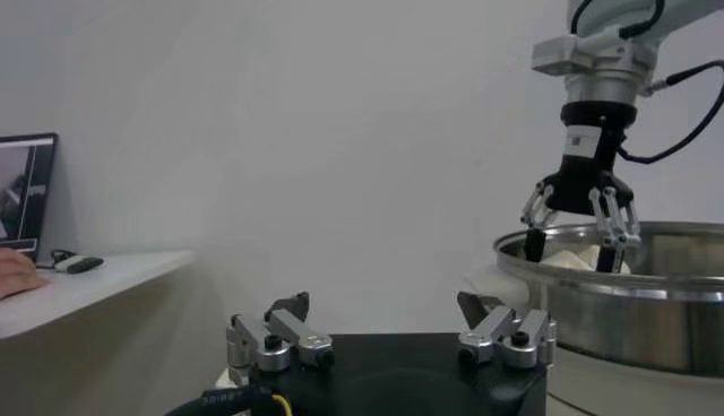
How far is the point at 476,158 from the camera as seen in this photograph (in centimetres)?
66.5

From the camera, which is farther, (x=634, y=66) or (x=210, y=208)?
(x=210, y=208)

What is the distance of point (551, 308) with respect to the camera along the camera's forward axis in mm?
323

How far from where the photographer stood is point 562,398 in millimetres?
333

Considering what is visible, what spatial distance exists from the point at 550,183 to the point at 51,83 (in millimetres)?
861

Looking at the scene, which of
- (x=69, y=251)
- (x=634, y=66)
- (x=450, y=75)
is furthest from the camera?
(x=69, y=251)

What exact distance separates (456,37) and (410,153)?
21.6cm

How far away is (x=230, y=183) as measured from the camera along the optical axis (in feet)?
2.248

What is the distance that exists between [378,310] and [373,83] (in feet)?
1.362

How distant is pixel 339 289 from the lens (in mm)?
696

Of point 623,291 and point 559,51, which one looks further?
point 559,51

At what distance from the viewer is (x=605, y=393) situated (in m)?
0.301

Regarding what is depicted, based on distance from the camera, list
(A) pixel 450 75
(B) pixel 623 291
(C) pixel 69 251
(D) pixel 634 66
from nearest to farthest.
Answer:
(B) pixel 623 291
(D) pixel 634 66
(A) pixel 450 75
(C) pixel 69 251

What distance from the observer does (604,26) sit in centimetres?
34.8

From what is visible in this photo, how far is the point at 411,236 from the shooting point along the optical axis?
682mm

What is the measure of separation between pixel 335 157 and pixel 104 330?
1.846ft

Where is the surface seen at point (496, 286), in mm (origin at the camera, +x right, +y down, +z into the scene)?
(128, 73, 363)

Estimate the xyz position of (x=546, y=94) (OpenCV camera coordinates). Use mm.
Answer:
(319, -206, 650)

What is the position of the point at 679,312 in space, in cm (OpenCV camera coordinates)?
(22.5, 7.2, 26.4)

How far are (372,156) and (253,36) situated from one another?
302 mm

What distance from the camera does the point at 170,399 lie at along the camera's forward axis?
2.380 ft

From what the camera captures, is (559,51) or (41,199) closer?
(559,51)

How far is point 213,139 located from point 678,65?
0.830 m
